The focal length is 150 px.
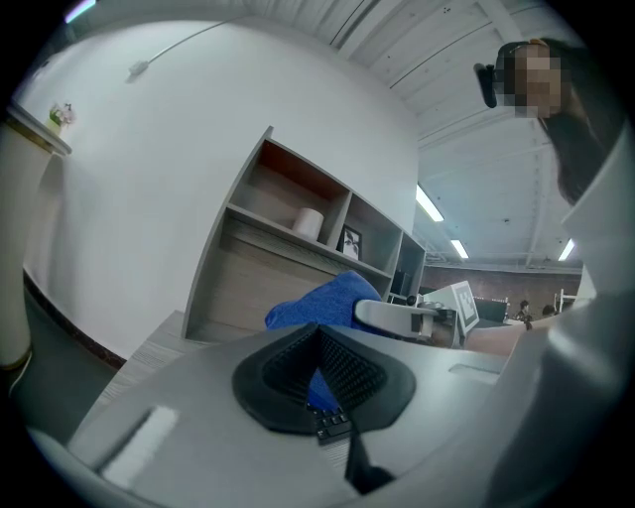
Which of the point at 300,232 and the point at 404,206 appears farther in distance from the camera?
the point at 404,206

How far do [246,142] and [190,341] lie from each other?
668mm

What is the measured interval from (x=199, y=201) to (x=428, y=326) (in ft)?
2.07

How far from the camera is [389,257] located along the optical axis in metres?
0.61

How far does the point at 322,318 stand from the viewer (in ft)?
0.45

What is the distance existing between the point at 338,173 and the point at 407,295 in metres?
0.71

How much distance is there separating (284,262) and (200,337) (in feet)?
1.11

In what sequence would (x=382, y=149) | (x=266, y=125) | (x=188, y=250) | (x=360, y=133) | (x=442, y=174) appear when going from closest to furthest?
(x=188, y=250)
(x=266, y=125)
(x=360, y=133)
(x=382, y=149)
(x=442, y=174)

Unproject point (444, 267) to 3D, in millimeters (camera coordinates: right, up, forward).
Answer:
(4740, -553, 4535)

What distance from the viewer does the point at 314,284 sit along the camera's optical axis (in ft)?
1.86

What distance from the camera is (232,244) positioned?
1.411ft

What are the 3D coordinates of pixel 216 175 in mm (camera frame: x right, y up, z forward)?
(-345, 267, 423)

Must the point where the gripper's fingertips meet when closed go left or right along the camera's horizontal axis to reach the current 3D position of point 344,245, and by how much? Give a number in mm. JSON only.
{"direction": "right", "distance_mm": 101}

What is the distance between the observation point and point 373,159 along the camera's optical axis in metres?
0.75

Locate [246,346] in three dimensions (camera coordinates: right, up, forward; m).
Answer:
(-0.041, -0.055, 0.073)

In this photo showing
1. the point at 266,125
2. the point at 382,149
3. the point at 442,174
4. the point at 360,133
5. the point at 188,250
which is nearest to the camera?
the point at 188,250

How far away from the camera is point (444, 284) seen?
437.4 centimetres

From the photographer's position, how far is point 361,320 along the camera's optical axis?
0.459 feet

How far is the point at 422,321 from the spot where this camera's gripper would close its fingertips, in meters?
0.12

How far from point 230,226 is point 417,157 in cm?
149.3

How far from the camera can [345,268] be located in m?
0.60

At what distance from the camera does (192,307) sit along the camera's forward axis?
281mm

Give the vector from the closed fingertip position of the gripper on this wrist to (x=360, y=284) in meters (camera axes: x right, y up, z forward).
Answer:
(0.047, 0.013, 0.074)

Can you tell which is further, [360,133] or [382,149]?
[382,149]

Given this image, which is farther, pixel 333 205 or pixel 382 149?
pixel 382 149

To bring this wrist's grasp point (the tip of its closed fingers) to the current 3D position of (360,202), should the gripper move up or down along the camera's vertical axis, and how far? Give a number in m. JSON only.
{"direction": "up", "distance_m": 0.234}

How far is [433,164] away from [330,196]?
7.698 feet
